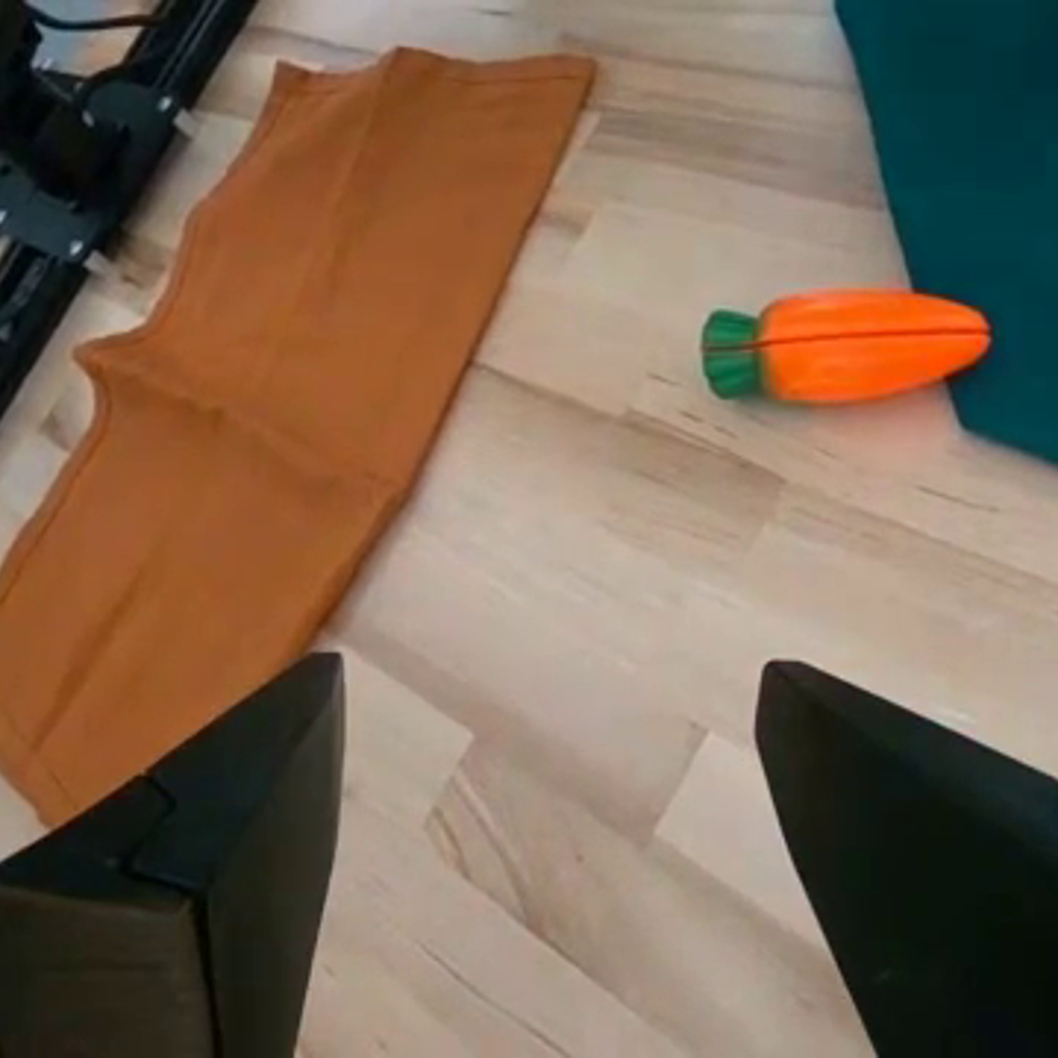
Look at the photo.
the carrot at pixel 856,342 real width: 0.036 m
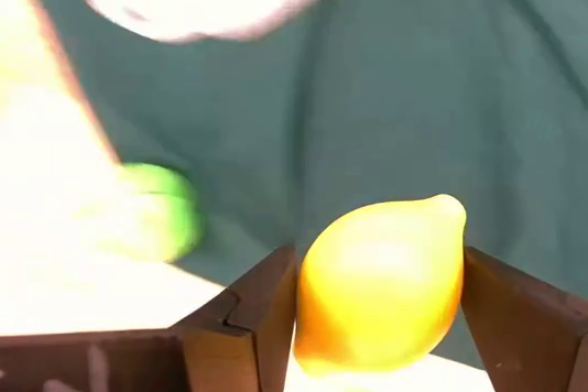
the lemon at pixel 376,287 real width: 0.043 m
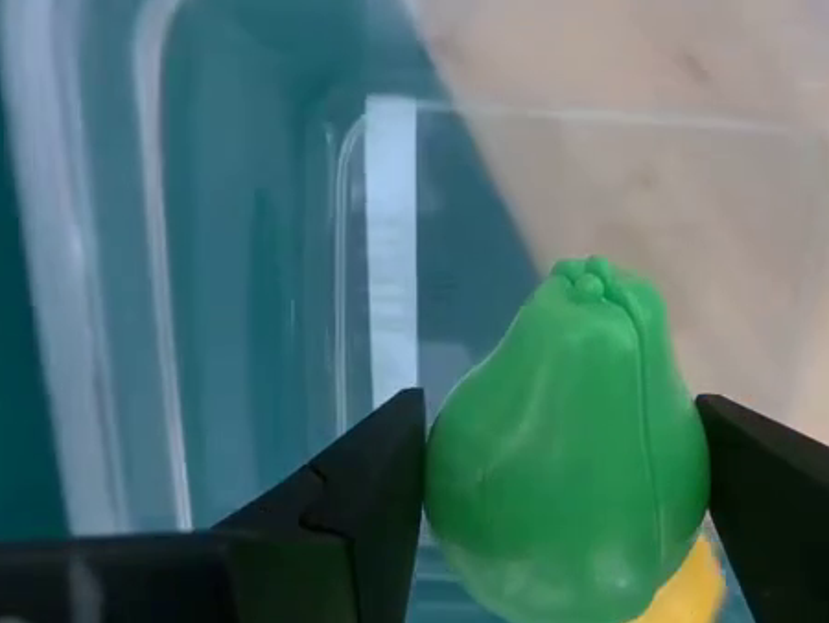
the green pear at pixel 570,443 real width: 0.041 m
